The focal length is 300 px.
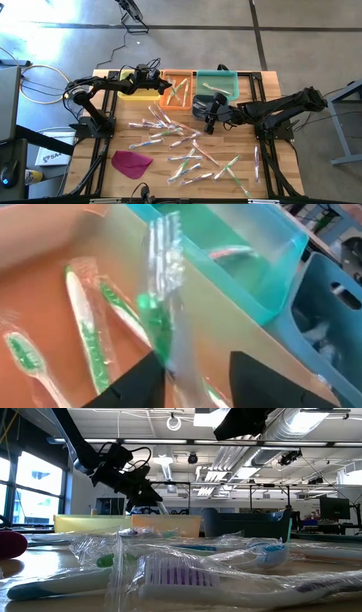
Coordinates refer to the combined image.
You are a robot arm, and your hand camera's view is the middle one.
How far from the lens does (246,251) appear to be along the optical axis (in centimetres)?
43.9

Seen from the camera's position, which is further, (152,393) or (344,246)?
(344,246)

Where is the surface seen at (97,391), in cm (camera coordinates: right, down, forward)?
(-5.4, 5.5, 19.1)

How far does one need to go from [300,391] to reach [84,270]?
21.5cm

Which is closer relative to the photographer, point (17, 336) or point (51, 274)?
point (17, 336)

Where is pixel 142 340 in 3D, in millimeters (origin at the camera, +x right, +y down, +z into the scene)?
(-30, 27, 238)

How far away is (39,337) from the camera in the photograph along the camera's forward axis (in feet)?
0.645

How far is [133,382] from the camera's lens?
0.077m

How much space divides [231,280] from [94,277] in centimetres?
11.4

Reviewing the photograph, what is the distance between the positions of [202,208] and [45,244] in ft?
0.957

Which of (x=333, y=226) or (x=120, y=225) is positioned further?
(x=333, y=226)

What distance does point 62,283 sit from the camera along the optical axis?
0.771 ft

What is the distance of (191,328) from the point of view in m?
0.259

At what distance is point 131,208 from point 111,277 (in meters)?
0.061

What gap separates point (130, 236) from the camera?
24.6 centimetres

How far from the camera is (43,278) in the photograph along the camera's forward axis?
0.745 feet

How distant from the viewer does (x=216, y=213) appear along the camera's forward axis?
481 millimetres

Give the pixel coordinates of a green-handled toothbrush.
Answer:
[161, 309]
